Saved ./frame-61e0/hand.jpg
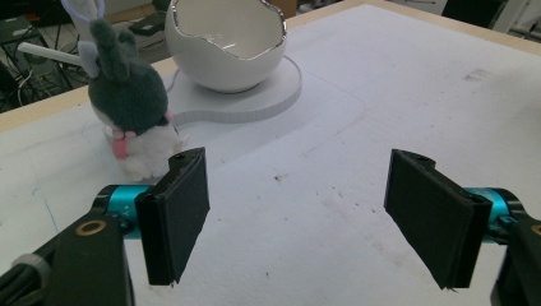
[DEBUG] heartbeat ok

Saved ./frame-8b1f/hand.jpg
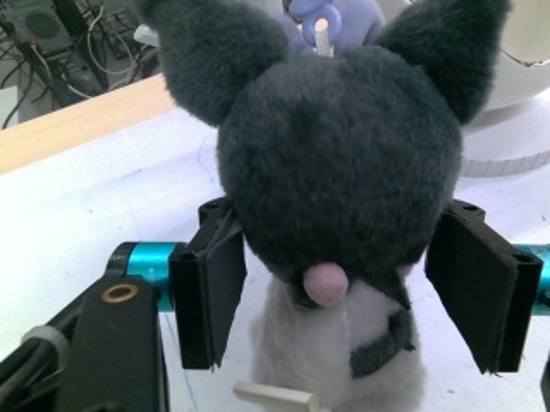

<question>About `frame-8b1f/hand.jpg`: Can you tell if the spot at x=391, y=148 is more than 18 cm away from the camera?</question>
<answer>No</answer>
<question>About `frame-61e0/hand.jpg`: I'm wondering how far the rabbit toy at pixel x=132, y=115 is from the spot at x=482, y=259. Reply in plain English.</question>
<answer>They're about 28.9 cm apart.</answer>
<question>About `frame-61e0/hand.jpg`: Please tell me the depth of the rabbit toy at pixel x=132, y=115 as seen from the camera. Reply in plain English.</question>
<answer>The camera is 21.6 cm from the rabbit toy at pixel x=132, y=115.</answer>
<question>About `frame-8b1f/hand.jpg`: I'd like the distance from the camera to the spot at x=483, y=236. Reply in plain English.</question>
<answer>Around 7.9 cm.</answer>
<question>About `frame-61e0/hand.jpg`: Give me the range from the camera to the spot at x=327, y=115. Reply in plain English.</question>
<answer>About 32.5 cm.</answer>
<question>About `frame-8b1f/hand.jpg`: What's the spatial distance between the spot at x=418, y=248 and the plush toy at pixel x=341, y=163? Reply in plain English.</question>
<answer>Somewhere around 2.8 cm.</answer>
